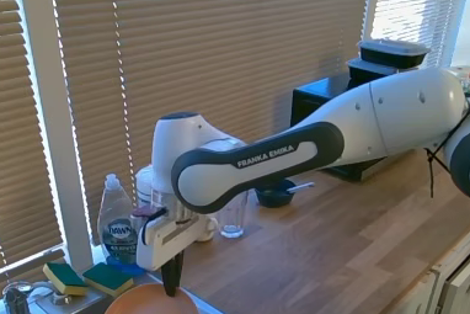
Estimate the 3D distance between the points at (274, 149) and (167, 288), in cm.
39.0
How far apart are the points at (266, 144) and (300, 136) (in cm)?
4.9
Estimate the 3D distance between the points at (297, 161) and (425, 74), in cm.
20.6
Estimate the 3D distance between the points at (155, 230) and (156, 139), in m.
0.154
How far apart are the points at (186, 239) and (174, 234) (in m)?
0.051
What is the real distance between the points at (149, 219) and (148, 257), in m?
0.067
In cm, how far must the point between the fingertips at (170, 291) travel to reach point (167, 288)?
1.3
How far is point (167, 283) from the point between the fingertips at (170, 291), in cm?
2.5
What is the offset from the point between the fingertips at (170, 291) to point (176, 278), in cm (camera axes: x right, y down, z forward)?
1.3, -2.6, -1.6
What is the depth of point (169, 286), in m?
0.960
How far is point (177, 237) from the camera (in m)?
0.906
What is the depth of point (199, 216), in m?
0.974
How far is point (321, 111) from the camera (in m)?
0.713
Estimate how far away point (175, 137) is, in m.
0.816
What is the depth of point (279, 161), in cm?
70.4
